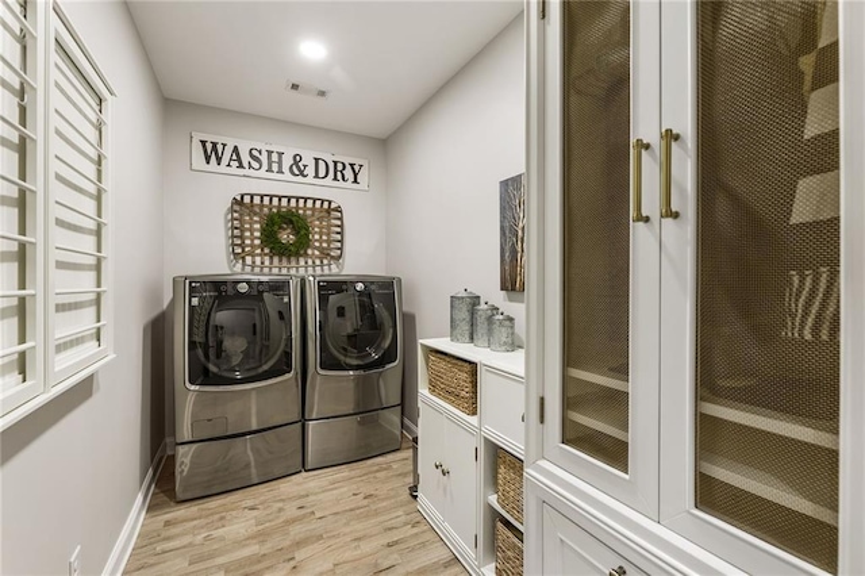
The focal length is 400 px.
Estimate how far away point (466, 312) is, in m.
2.23
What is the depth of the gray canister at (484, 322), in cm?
211.9
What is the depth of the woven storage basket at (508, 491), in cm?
165.4
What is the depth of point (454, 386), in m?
2.01
